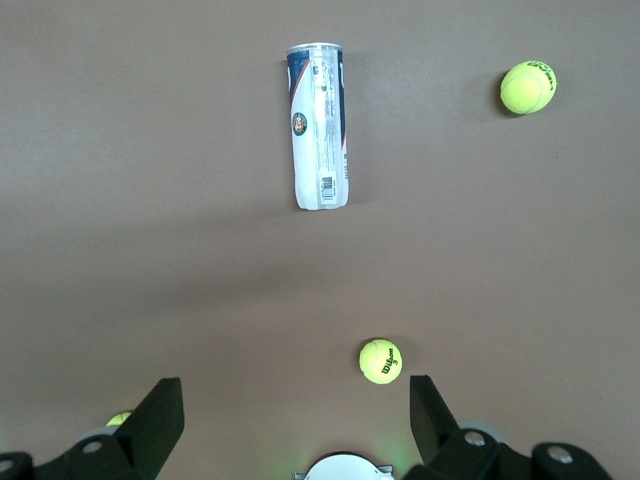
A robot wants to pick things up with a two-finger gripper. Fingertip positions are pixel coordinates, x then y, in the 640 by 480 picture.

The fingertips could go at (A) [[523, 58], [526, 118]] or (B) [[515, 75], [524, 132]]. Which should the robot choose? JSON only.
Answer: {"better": "A", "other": "finger_hits_object"}

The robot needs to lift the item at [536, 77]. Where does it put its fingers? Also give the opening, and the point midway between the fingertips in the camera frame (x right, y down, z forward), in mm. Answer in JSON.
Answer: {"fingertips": [[520, 56], [529, 120]], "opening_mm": 85, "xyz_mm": [274, -206, 519]}

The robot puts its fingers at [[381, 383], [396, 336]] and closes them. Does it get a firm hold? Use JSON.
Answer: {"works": true}

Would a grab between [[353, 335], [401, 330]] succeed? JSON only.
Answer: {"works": false, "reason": "misses"}

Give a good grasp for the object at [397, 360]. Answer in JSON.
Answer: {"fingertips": [[353, 364], [405, 353]]}

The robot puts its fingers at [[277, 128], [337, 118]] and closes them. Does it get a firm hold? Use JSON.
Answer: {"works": false, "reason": "finger_hits_object"}

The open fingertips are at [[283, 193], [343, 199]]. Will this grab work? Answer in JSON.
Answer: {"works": false, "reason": "slips"}

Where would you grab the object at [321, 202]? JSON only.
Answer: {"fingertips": [[286, 132], [351, 129]]}

